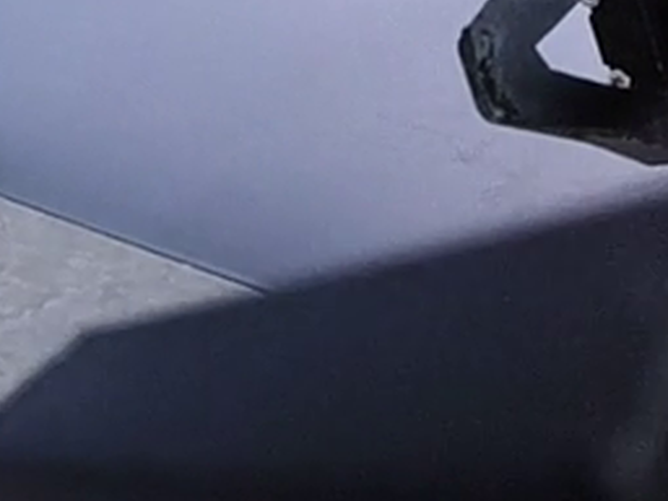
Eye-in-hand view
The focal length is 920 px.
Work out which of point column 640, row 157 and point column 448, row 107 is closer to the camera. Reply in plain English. Comparing how far point column 640, row 157 and point column 448, row 107 are from the camera, the nearer is point column 640, row 157.
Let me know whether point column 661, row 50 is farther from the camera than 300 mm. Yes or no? No.
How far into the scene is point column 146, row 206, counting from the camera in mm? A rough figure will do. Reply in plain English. The camera is separated from point column 146, row 206 by 727 mm.
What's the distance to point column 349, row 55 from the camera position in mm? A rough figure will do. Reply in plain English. The camera is separated from point column 349, row 55 by 620 mm.
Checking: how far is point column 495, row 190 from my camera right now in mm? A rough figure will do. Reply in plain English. From where the picture was taken, point column 495, row 190 is about 620 mm away.
